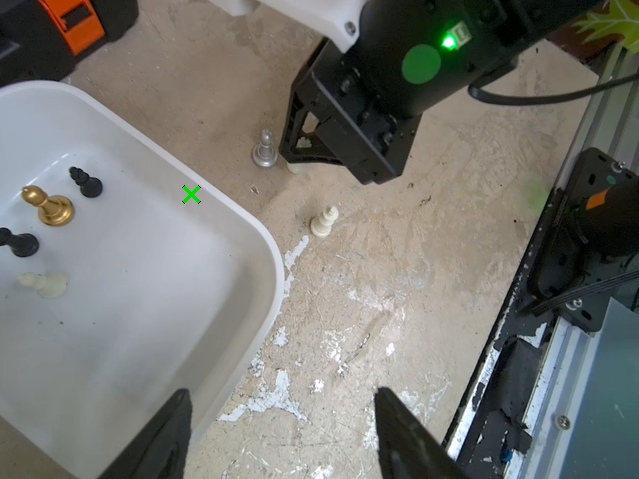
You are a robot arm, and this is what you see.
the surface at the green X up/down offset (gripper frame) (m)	0.02 up
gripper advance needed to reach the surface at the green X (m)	0.15
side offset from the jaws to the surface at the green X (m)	0.07 left
